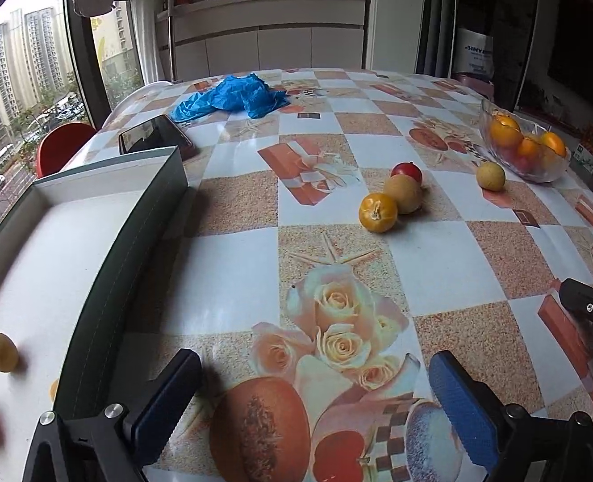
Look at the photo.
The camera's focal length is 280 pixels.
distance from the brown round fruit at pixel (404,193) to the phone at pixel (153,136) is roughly 28.0cm
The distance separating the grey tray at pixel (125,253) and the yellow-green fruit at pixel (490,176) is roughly 26.3cm.
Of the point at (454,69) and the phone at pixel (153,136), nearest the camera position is the phone at pixel (153,136).
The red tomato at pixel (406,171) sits 17.6cm from the camera.
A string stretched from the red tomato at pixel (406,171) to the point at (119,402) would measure 21.8cm.
